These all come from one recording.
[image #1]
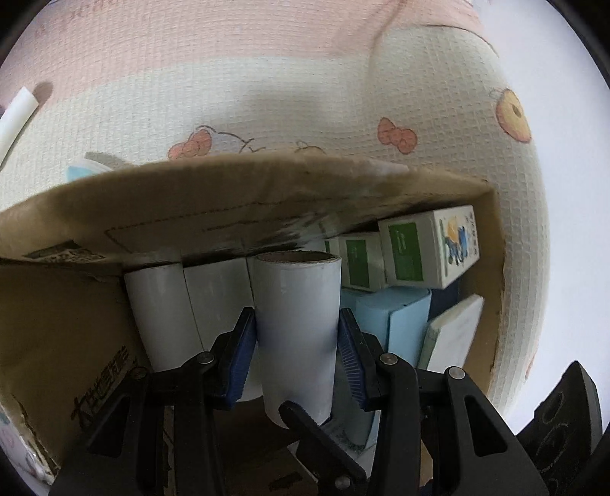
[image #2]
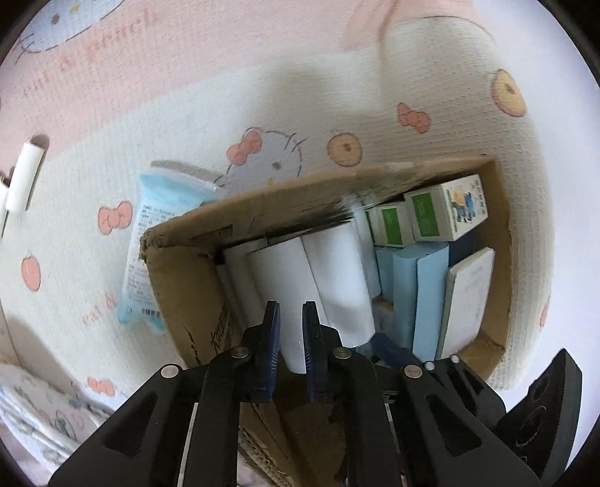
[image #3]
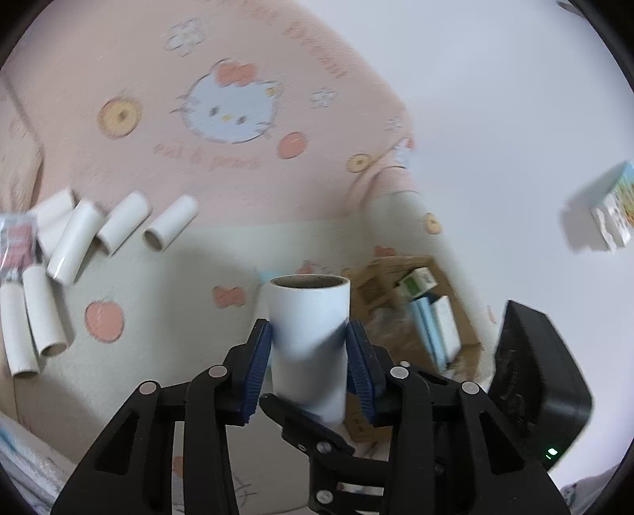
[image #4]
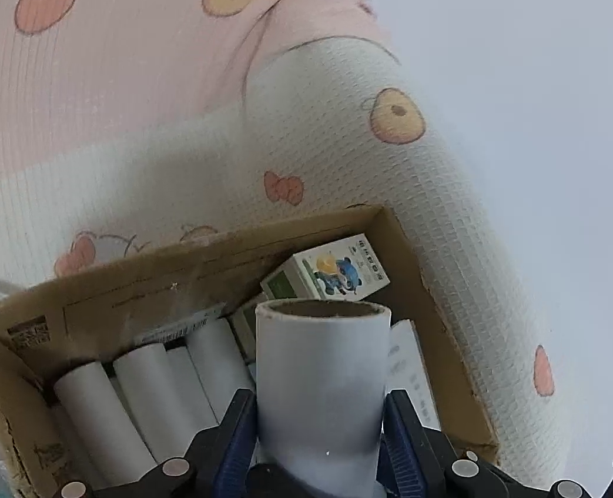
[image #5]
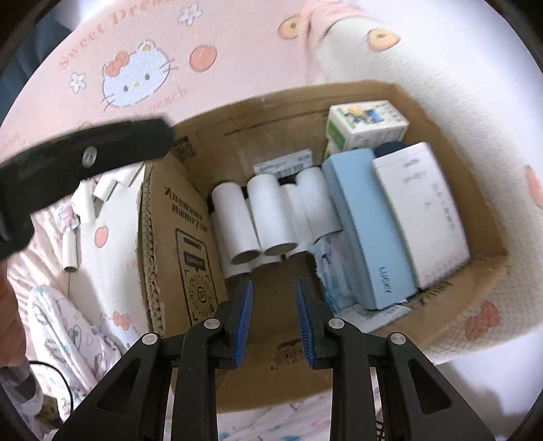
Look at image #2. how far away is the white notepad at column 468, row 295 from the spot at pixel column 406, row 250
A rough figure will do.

I'd say 9 centimeters.

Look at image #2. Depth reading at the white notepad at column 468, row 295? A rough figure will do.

That's 19 centimeters.

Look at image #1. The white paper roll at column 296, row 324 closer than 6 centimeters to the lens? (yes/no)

No

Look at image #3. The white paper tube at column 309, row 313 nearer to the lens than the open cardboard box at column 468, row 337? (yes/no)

Yes

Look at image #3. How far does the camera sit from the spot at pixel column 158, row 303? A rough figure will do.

Close to 28 centimeters.

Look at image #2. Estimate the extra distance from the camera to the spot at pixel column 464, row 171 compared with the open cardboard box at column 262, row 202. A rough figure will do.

About 7 centimeters.

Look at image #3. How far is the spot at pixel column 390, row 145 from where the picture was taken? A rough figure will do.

Roughly 59 centimeters from the viewpoint.

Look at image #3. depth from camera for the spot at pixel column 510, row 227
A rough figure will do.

Somewhere near 49 centimeters.

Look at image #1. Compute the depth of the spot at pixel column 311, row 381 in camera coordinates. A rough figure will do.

About 10 centimeters from the camera.

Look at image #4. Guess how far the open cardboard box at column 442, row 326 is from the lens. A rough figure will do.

About 27 centimeters.

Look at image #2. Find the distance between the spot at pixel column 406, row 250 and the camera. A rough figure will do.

Somewhere near 19 centimeters.

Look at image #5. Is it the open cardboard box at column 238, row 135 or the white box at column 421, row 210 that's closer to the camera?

The white box is nearer.

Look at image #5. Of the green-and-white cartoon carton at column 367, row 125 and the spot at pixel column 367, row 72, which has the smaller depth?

The green-and-white cartoon carton at column 367, row 125 is closer to the camera.

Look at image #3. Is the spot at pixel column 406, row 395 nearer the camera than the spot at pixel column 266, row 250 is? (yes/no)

Yes

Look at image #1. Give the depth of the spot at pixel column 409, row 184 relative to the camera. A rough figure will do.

Roughly 8 centimeters.

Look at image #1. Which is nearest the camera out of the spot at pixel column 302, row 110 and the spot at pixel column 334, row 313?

The spot at pixel column 334, row 313 is nearer the lens.

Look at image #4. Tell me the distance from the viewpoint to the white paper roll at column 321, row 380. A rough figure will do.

10 centimeters or so.

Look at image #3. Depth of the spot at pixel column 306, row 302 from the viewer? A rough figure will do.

The camera is 11 centimeters from the spot at pixel column 306, row 302.

